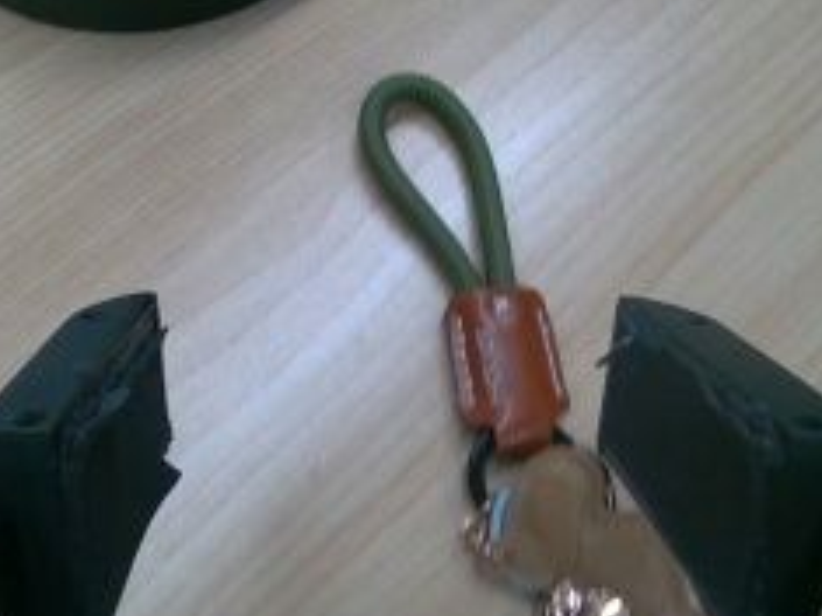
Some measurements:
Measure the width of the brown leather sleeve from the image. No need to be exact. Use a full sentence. The true width of the brown leather sleeve is 24 mm.
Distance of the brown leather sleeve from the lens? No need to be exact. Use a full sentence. The depth at the brown leather sleeve is 178 mm.
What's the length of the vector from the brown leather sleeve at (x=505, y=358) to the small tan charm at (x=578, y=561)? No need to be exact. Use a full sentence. Measured in 3D, the distance from the brown leather sleeve to the small tan charm is 48 mm.
